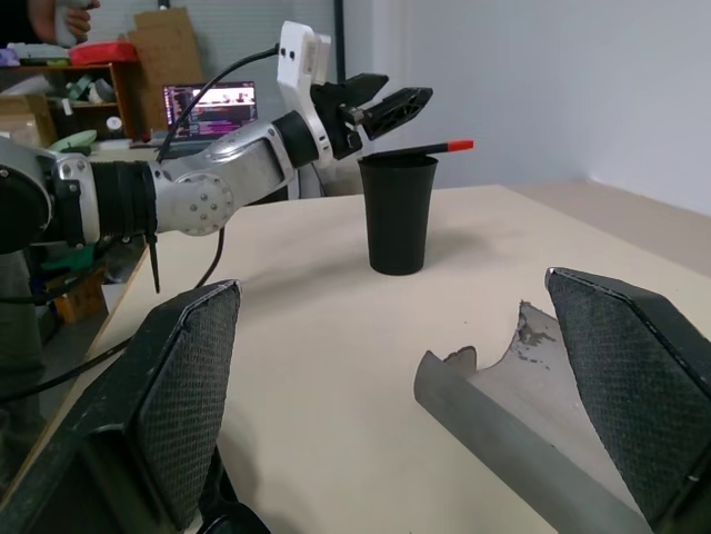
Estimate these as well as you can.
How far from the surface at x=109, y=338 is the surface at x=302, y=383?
18.0 cm
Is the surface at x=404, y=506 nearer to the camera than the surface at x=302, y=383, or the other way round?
The surface at x=404, y=506
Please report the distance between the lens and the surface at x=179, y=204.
33.7 cm
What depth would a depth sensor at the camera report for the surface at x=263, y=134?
35.9 cm
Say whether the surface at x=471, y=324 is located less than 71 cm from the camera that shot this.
Yes
